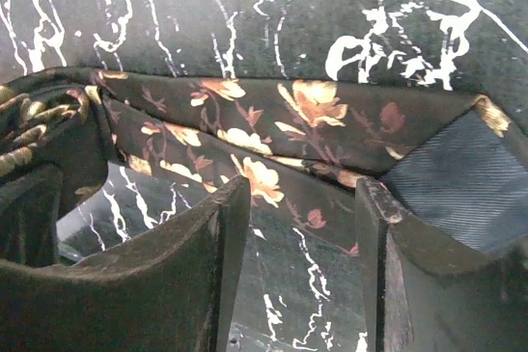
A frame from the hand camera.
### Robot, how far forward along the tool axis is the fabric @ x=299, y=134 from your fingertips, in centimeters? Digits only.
3.8

